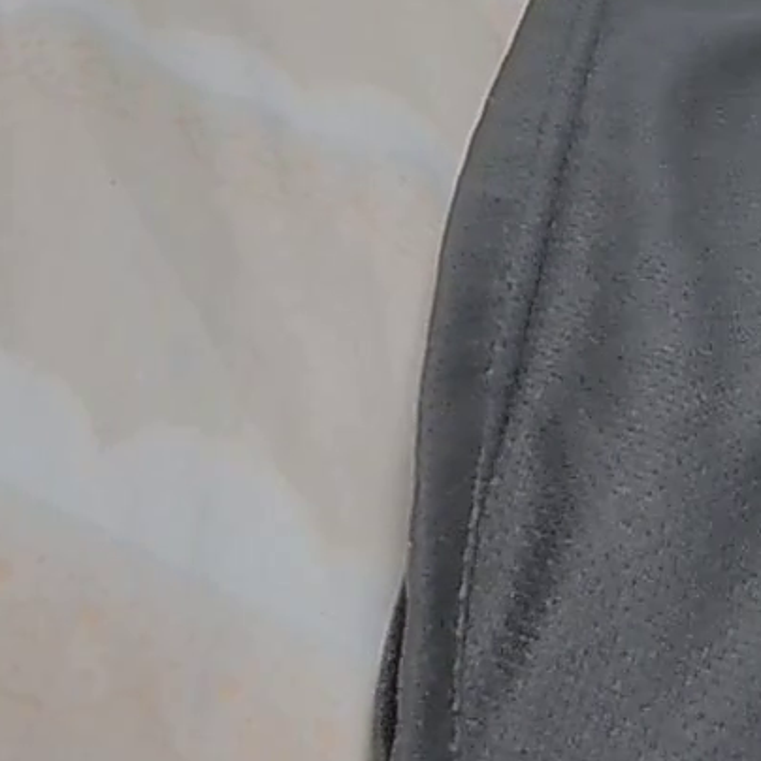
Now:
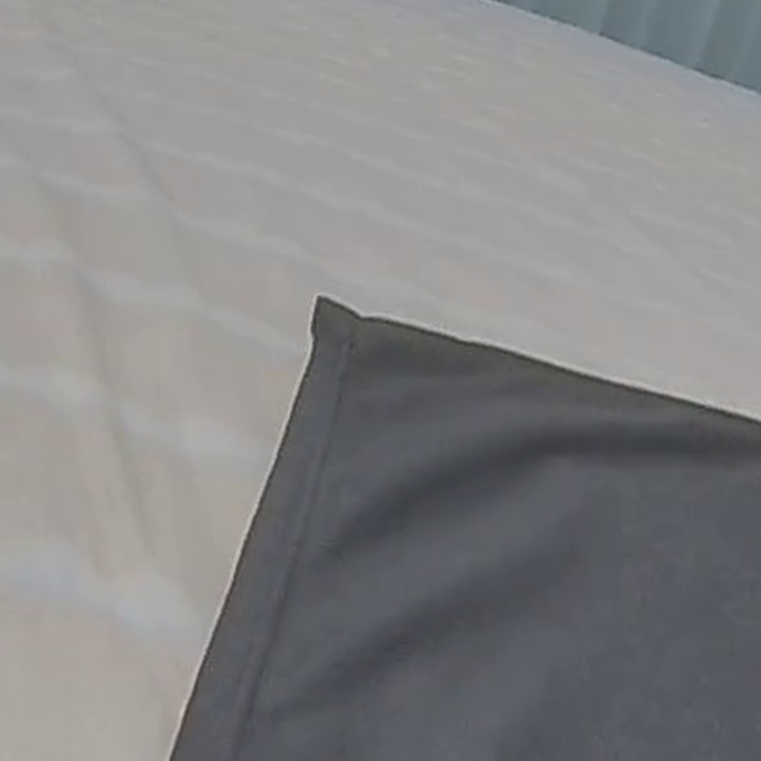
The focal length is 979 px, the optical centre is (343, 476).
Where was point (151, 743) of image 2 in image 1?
[485, 61]
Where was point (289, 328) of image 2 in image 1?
out of view
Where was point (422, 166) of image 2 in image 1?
out of view
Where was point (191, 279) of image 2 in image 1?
out of view
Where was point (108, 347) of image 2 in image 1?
out of view
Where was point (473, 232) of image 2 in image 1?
out of view
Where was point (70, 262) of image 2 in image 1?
out of view
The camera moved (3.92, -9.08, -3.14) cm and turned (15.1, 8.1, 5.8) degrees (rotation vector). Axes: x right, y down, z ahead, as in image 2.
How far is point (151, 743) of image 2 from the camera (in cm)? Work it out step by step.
In image 1: (485, 61)
Lens distortion: too large to triangulate
Depth by eye ≈ 21.8 cm
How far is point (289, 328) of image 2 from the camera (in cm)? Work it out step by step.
In image 1: out of view, so can't triangulate
Depth by eye ≈ 38.2 cm
